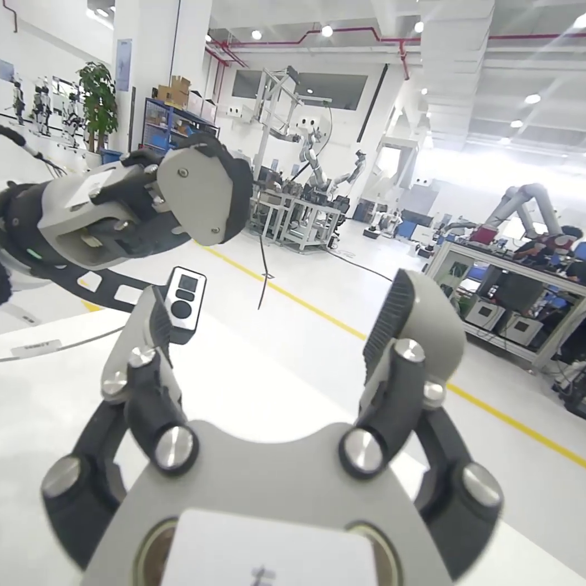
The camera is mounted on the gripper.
### Does the potted plant at pixel (95, 78) fit in 0.35 meters of space side to side? Write 1 for yes and 0 for no.
0

